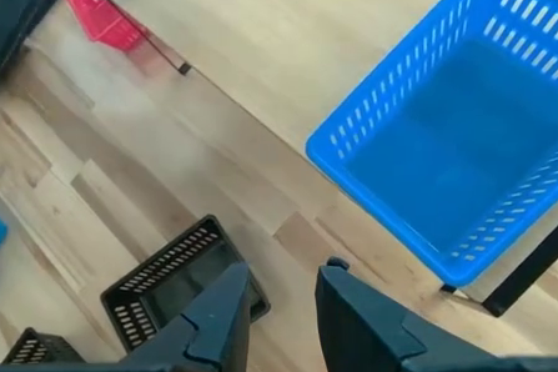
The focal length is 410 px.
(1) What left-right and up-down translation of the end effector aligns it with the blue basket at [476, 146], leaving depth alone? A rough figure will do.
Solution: right 14 cm; up 0 cm
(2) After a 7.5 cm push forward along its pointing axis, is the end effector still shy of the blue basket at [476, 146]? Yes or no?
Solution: yes
